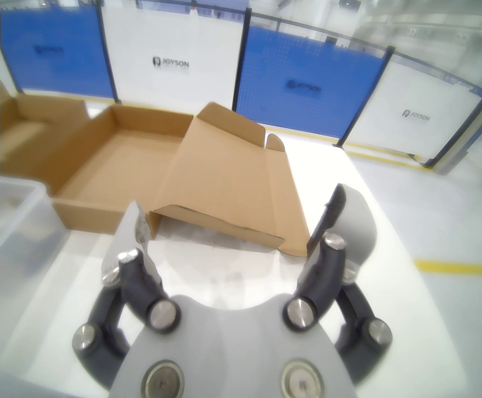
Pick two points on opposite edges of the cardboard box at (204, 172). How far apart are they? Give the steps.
Physical size ~ 48.5 cm
Edges: (48, 155), (293, 183)
Apparent size = sqrt((293 - 48)**2 + (183 - 155)**2) = 247 px
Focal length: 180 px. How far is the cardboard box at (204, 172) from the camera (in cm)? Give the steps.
Distance = focal length * physical size / apparent size = 180 * 48.5 / 247 = 35.3 cm
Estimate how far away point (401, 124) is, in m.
2.26
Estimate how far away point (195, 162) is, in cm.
34.0
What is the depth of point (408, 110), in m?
2.12
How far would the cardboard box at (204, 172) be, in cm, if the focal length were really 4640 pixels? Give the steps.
Distance = focal length * physical size / apparent size = 4640 * 48.5 / 247 = 911.1 cm
